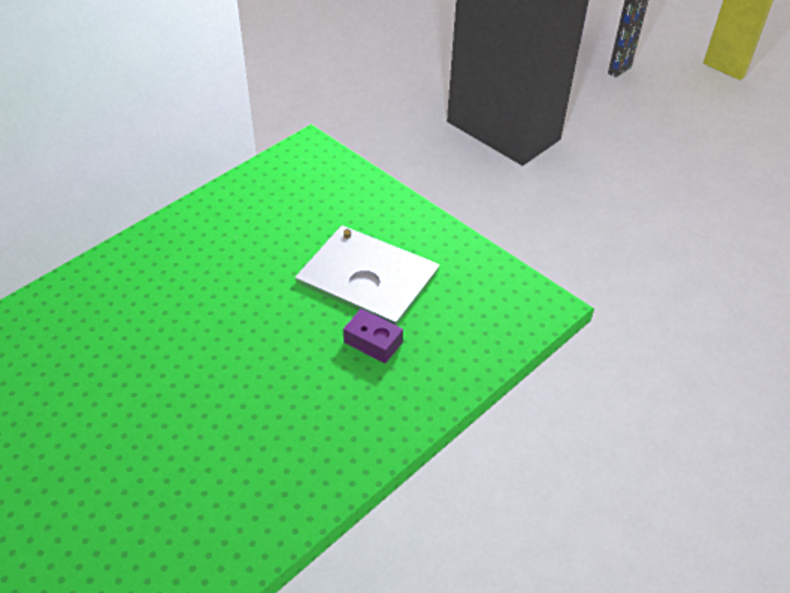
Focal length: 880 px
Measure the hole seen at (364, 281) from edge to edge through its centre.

4.4 centimeters

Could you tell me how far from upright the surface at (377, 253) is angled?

90 deg

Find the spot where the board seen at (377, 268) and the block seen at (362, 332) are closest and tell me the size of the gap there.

1.5 centimeters

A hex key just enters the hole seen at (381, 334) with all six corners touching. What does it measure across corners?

2.1 centimeters

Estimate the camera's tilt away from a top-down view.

43 deg

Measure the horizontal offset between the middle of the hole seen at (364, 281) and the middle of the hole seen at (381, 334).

11.2 centimeters

